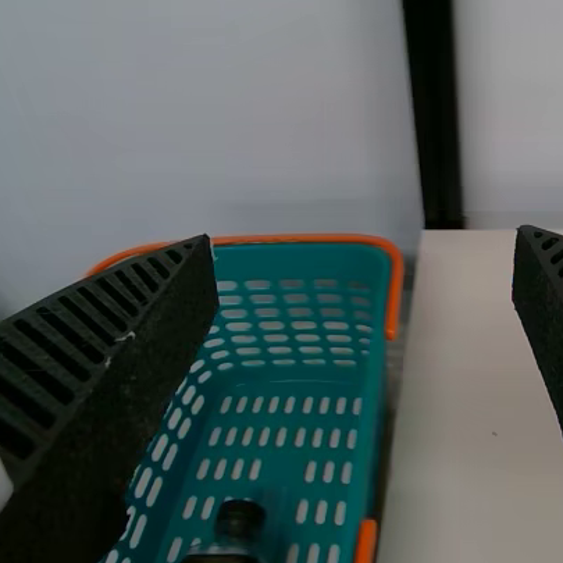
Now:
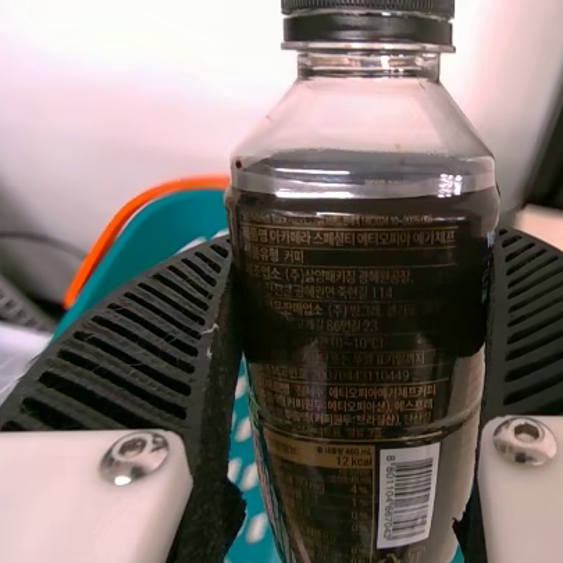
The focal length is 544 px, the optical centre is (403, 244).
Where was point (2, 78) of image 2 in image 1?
out of view
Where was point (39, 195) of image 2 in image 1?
hidden
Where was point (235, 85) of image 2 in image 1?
[173, 198]
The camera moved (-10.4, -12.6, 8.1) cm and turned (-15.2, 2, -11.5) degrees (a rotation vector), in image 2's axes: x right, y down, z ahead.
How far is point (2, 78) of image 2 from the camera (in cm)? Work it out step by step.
Match in image 1: out of view, so can't triangulate
Estimated depth ≈ 57.2 cm
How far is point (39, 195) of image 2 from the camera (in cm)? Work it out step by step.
Match in image 1: hidden, so can't triangulate
Estimated depth ≈ 75.0 cm
